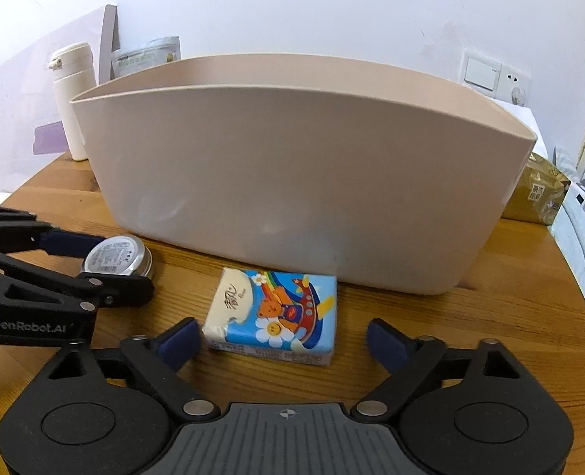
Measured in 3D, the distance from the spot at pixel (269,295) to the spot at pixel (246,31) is 57.4 centimetres.
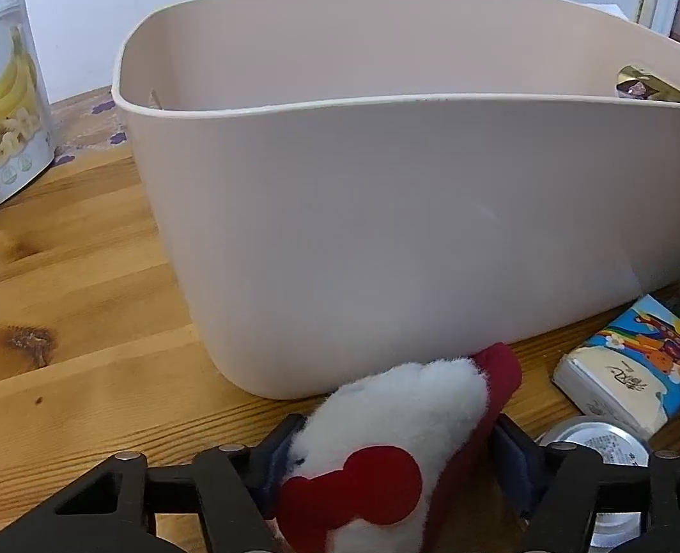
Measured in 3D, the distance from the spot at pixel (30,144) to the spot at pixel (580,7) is 42.1 centimetres.
